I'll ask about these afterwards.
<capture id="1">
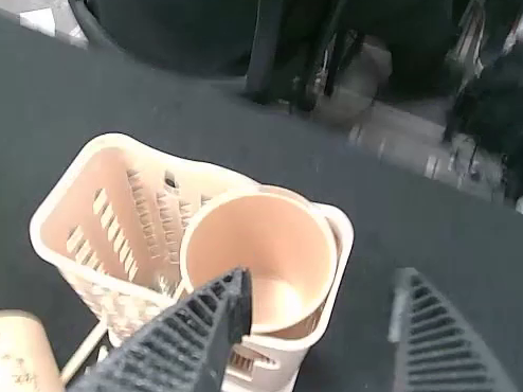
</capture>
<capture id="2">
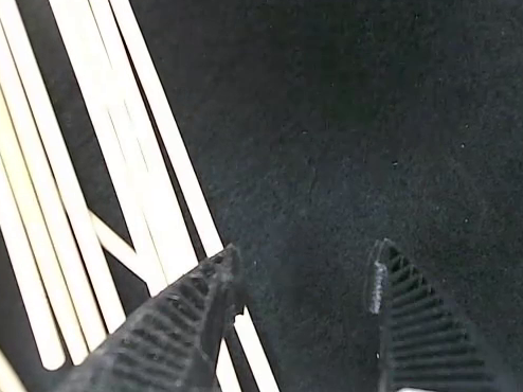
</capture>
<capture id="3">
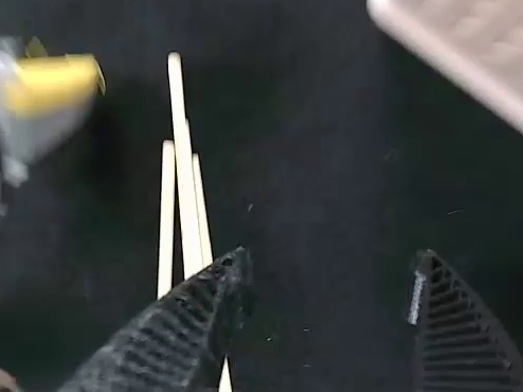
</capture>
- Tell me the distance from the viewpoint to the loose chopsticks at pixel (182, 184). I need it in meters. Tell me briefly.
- I'd say 0.209 m.
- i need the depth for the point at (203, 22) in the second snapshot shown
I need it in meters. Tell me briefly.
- Roughly 0.164 m from the viewpoint.
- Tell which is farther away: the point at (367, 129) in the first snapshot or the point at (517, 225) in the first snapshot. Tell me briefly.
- The point at (367, 129) in the first snapshot is the farther one.
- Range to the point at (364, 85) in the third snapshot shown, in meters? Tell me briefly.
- Estimated at 0.204 m.
